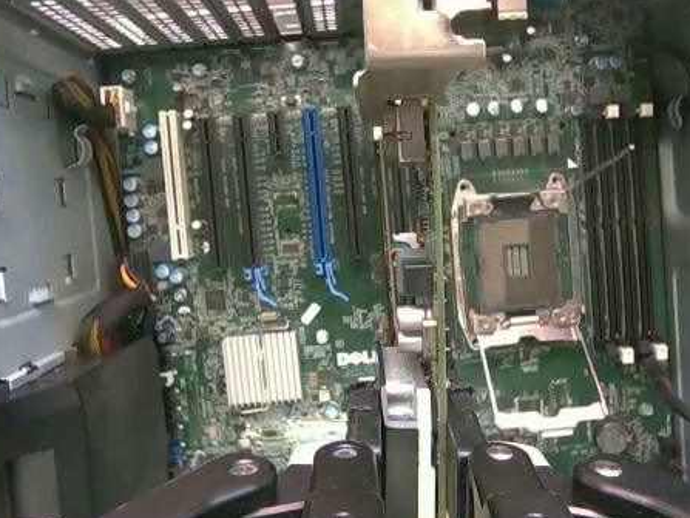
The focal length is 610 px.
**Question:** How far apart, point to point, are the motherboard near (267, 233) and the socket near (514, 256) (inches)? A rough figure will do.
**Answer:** ~6 inches

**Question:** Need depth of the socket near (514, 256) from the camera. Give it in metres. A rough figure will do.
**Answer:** ~0.36 metres

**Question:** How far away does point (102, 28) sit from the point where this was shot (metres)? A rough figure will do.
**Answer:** ~0.31 metres

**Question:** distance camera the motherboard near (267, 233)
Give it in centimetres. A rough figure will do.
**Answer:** ~36 centimetres

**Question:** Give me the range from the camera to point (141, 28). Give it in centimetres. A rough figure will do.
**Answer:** ~31 centimetres

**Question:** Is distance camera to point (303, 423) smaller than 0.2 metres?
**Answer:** no

